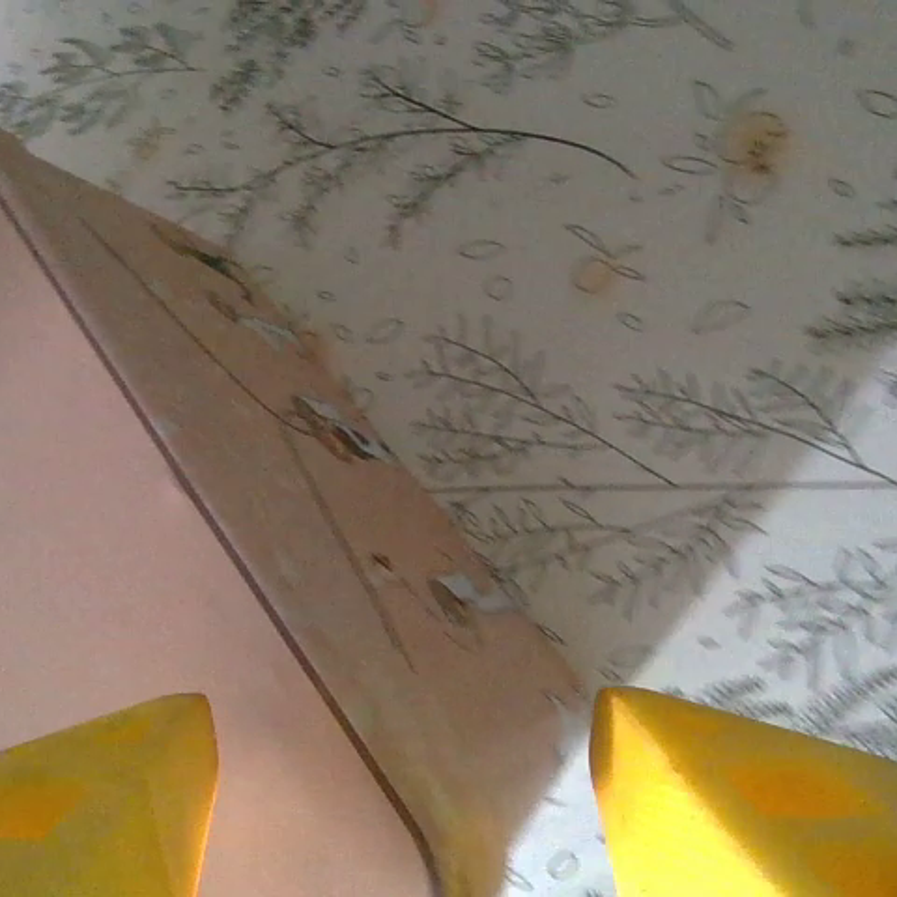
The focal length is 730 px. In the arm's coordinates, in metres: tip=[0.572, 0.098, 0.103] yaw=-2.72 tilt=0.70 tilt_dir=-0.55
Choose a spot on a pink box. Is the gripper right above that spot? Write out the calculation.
Pink box: pixel (92, 490)
Spot straight below the gripper: (441, 704)
Error right in the image ≈ -0.053 m
Error up in the image ≈ 0.033 m
Image right, in the arm's axes = (cos(yaw), sin(yaw)) = (cos(-2.72), sin(-2.72)) = (-0.912, -0.409)
Image up, in the arm's axes = (-sin(yaw), cos(yaw)) = (0.409, -0.912)
Move = error right × image right + error up × image up = -0.053 × (-0.912, -0.409) + 0.033 × (0.409, -0.912) = (0.062, -0.008) m
Goal = tip + move = (0.572, 0.098) + (0.062, -0.008) = (0.634, 0.090) m
Distance to move = √(0.062² + (-0.008)²) = 0.063 m
Lined up (within 0.02 m)? 0.063 ≥ 0.02, so no
